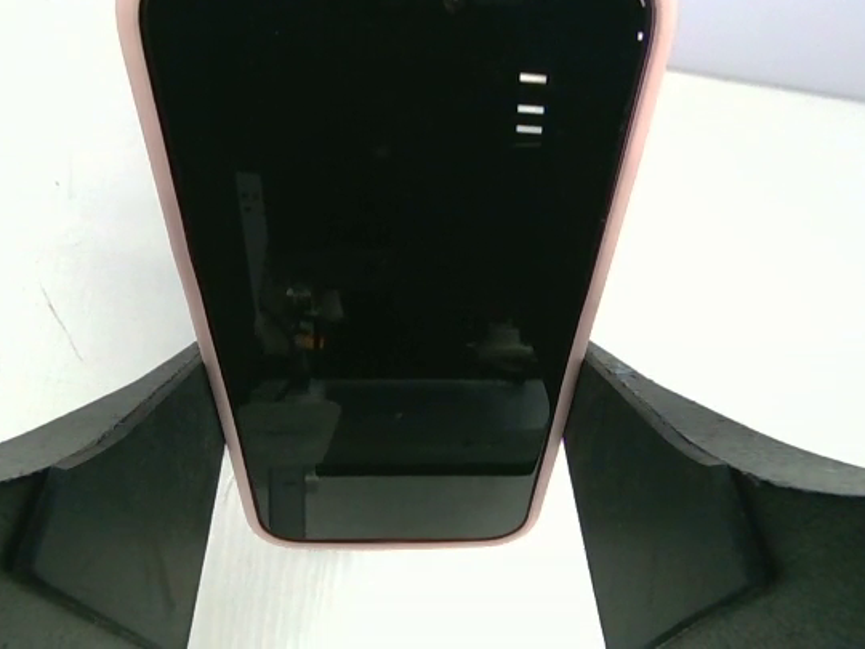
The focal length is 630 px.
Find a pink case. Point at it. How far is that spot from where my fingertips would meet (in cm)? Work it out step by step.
Where the fingertips would meet: at (397, 347), depth: about 14.9 cm
Pink case: at (393, 223), depth: about 10.3 cm
Forward = object depth - fingertip depth = 10.3 - 14.9 = -4.6 cm
Right of the fingertips: about 0.0 cm
Down from the fingertips: about -2.5 cm
Total distance = sqrt(forward^2 + right^2 + down^2) = sqrt((-4.6)^2 + 0.0^2 + (-2.5)^2) = 5.2 cm
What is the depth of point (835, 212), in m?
0.324
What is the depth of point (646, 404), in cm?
9.8
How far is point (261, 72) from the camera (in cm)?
8.7
